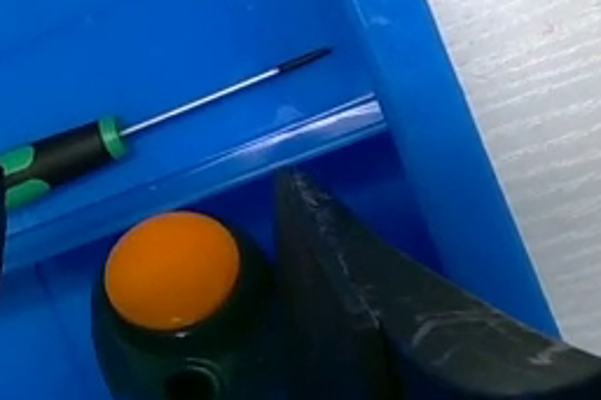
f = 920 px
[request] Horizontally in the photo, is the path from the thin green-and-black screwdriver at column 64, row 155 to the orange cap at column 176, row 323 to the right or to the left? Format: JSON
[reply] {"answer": "right"}
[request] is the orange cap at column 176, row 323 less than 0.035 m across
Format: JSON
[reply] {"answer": true}
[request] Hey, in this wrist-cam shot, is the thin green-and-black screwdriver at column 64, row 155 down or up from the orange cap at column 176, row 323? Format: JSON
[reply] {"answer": "up"}
